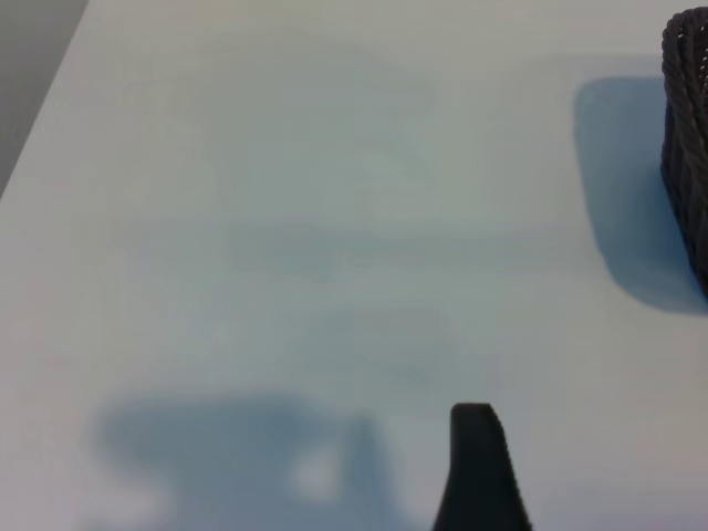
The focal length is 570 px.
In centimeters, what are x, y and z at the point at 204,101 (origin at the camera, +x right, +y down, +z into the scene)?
(-10.9, -10.4, 39.8)

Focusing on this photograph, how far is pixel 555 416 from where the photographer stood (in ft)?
0.908

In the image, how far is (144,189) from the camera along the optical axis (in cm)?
35.3

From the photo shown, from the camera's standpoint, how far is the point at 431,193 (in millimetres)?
354

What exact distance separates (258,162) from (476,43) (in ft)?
0.642

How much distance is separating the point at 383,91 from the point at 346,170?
79mm

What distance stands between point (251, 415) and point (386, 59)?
0.276 meters

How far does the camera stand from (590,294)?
31.5cm

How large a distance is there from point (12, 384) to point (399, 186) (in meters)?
0.234

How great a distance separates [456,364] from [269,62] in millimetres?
263

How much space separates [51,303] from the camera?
30.8 centimetres

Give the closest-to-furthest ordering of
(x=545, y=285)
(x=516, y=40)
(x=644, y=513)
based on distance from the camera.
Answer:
(x=644, y=513)
(x=545, y=285)
(x=516, y=40)

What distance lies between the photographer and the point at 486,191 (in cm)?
35.5

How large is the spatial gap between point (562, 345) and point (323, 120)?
8.29 inches

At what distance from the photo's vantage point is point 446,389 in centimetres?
28.4

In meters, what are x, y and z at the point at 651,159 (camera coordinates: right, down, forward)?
(0.188, -0.059, 0.373)

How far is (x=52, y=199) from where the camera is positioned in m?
0.348

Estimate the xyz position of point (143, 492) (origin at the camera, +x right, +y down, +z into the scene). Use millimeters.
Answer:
(-97, 107, 255)

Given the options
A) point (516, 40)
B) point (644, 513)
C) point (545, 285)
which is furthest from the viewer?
point (516, 40)

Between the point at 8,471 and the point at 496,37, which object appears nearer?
the point at 8,471

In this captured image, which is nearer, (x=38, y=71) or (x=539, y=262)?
(x=539, y=262)

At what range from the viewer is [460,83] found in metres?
0.411

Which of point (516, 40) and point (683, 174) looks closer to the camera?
point (683, 174)
